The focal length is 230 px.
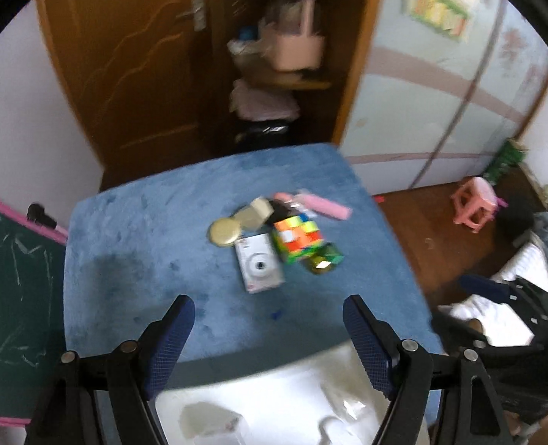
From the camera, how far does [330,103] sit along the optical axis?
72.0cm

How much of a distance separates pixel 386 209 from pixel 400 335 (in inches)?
42.70

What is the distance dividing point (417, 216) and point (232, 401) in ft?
4.637

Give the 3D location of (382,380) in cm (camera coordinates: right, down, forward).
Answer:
(3.9, 5.4, 6.1)

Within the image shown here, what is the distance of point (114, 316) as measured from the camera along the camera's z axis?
0.934ft

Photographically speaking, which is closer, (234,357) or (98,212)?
(234,357)

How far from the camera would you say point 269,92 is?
96.1cm

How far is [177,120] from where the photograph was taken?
1.153 metres

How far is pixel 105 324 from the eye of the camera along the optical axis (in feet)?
0.901

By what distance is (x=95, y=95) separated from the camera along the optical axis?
0.802m

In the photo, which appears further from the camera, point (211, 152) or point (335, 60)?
point (211, 152)

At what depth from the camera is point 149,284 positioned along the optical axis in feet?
1.053

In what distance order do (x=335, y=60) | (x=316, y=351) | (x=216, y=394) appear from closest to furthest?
1. (x=216, y=394)
2. (x=316, y=351)
3. (x=335, y=60)

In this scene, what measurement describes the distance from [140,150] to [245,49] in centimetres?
87.5

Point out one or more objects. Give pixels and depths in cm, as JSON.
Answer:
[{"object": "gold round tin", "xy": [224, 231], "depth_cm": 36.5}, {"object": "white tray", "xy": [277, 408], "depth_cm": 24.1}, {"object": "pink tube", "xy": [328, 207], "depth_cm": 39.9}, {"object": "green box", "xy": [322, 259], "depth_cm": 33.6}, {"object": "colourful puzzle cube", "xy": [297, 238], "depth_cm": 32.6}, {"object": "beige block", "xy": [256, 212], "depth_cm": 35.0}]

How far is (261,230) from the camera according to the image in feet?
1.264

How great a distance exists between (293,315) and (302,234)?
11.8 cm

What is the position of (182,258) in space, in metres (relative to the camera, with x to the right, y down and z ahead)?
(-0.146, 0.056, 0.350)
